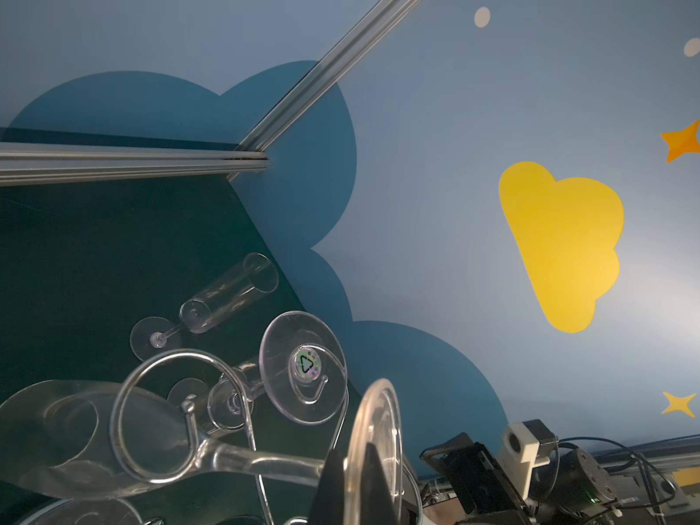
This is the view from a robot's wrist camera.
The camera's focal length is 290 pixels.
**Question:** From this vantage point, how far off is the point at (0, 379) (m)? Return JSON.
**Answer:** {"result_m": 0.289}

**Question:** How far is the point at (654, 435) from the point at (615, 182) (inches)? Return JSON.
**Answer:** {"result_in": 21.7}

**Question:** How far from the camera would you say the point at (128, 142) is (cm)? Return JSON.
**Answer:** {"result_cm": 47.3}

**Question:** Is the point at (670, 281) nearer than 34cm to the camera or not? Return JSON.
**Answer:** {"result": false}

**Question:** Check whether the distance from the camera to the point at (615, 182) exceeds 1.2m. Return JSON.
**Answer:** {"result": false}

